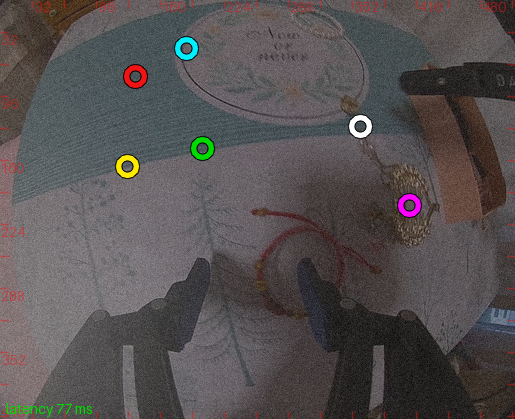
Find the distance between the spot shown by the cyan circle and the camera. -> Approximately 6.3in.
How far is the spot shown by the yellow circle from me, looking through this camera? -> Approximately 5.5in.
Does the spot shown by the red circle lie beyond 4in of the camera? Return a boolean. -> True
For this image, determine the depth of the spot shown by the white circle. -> Approximately 6.4in.
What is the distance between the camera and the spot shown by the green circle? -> Approximately 5.8in.
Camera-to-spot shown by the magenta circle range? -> Approximately 6.2in.
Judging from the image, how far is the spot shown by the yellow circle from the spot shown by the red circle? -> Approximately 3.8in.
